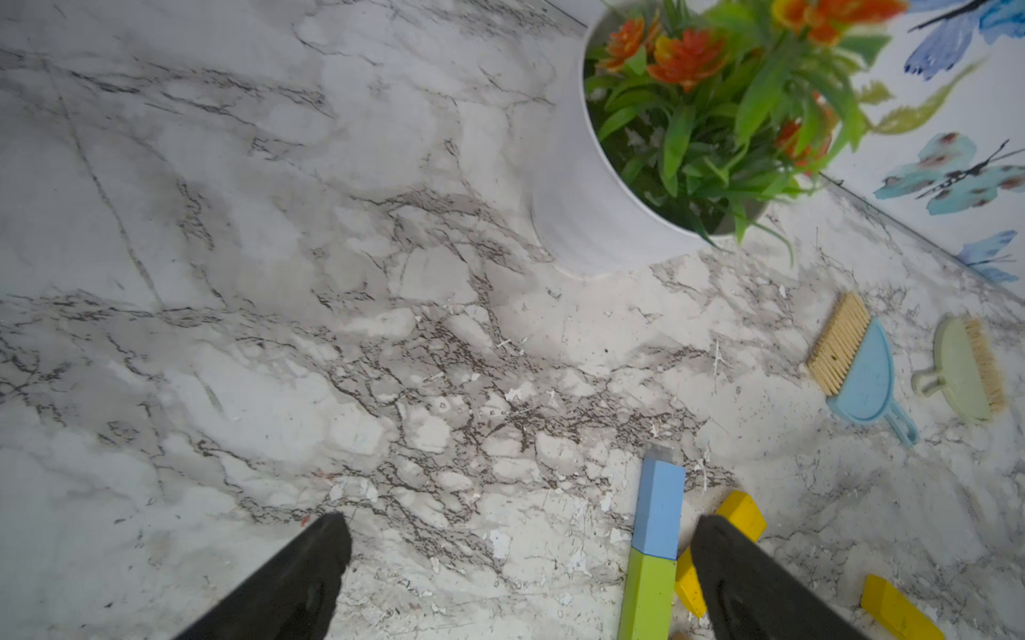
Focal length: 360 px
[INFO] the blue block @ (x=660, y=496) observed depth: 26.3 cm
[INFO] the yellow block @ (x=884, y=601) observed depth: 31.8 cm
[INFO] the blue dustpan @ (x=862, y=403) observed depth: 36.5 cm
